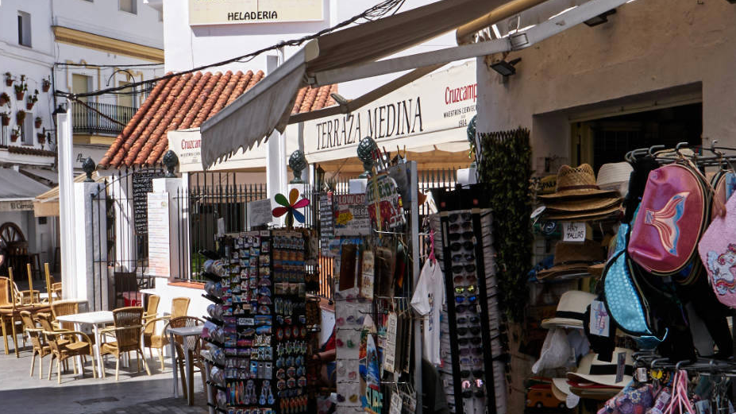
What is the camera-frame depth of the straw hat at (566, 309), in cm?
643.4
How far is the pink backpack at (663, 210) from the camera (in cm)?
336.7
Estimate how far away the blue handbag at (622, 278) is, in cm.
357.6
